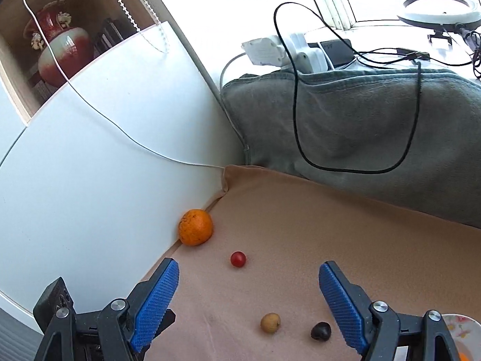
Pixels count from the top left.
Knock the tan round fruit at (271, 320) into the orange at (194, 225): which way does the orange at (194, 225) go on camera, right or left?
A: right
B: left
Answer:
B: left
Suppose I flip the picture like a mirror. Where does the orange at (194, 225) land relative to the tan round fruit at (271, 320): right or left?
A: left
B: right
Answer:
B: right
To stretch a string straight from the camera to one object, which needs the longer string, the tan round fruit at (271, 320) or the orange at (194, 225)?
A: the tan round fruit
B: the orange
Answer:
B: the orange
